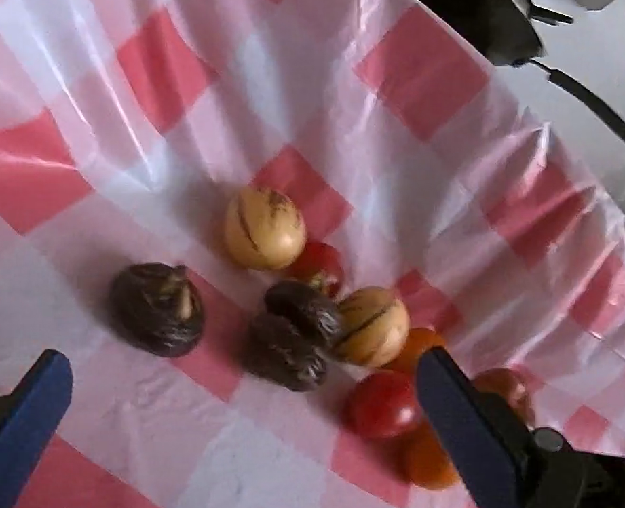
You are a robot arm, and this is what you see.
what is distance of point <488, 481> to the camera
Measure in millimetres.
It's roughly 74 mm from the lens.

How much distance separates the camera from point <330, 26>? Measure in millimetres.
Approximately 203 mm.

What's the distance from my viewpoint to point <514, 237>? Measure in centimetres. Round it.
Approximately 24 cm.

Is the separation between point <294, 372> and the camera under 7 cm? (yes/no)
No

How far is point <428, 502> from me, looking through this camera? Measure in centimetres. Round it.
Estimated at 20 cm.

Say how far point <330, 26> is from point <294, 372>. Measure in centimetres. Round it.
That's roughly 18 cm.

